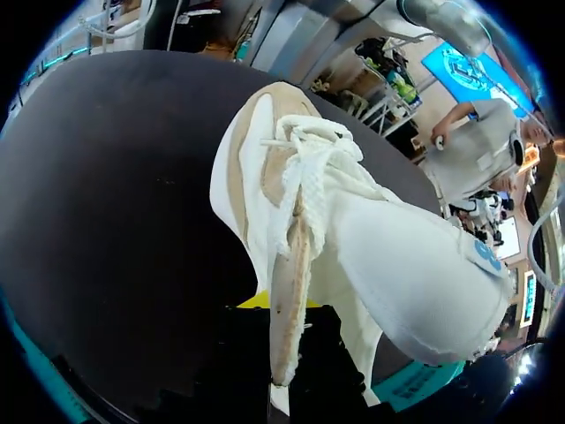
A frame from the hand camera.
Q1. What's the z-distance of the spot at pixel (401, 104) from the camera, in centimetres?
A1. roughly 138.2 centimetres

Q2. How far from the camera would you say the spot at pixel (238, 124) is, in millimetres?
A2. roughly 122 millimetres

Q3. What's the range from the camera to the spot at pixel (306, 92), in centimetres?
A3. roughly 38.0 centimetres

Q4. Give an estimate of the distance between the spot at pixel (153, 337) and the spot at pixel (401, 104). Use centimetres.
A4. roughly 227.5 centimetres

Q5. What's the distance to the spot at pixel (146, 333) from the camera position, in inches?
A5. roughly 5.0 inches

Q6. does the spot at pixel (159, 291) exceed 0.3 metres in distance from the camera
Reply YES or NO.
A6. NO

